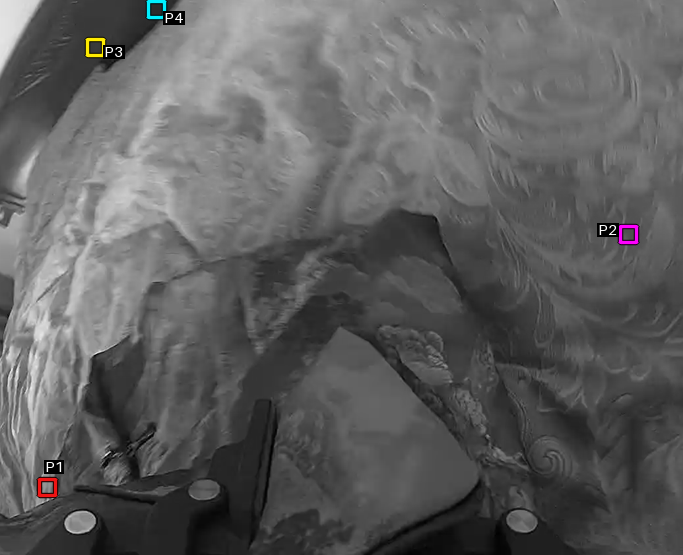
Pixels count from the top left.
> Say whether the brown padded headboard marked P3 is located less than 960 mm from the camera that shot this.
no
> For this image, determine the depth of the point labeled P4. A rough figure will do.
1291 mm
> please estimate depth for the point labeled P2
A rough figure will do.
134 mm
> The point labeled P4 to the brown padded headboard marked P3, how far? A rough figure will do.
303 mm
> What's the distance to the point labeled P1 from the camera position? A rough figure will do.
410 mm
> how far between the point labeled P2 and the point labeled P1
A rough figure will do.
675 mm
